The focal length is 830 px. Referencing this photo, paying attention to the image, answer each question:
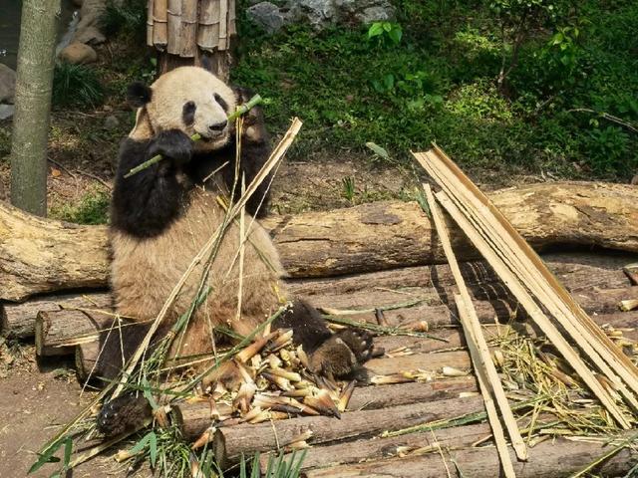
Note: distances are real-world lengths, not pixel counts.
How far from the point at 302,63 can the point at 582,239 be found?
4412 millimetres

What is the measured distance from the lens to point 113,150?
8.05m

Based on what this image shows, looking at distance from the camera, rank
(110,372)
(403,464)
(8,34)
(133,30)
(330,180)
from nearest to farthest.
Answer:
(403,464), (110,372), (330,180), (133,30), (8,34)

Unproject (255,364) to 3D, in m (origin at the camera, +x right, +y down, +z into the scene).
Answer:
(-0.37, 0.73, 4.84)

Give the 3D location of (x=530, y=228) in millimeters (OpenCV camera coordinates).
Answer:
(1517, -75, 5965)

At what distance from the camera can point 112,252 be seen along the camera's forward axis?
5383 mm

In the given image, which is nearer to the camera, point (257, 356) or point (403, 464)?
point (403, 464)

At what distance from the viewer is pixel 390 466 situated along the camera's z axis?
13.4 feet

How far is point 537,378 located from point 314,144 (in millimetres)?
4035

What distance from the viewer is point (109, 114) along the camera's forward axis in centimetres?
862

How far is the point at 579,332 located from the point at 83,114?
5657 millimetres

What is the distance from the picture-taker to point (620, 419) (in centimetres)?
454

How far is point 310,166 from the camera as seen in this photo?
800cm

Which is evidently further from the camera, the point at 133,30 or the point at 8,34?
the point at 8,34

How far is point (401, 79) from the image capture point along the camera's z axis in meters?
9.22

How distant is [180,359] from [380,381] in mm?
1185

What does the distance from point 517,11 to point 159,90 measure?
5.08m

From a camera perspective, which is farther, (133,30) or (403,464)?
(133,30)

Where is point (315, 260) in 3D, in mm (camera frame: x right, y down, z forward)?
(-24, 148, 5766)

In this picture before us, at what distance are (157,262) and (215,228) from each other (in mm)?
443

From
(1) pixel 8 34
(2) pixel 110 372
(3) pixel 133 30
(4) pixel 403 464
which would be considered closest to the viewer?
(4) pixel 403 464

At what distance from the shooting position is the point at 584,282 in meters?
5.97

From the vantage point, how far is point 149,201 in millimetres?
4957
